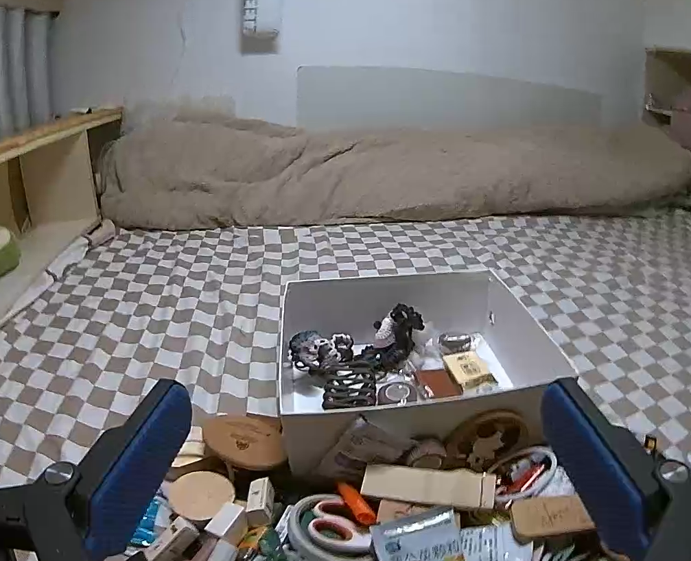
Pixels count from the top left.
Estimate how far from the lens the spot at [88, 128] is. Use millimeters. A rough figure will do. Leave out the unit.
941
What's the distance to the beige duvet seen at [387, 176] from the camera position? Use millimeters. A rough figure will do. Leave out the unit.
1109
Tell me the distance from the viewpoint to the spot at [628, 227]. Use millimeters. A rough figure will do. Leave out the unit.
1054
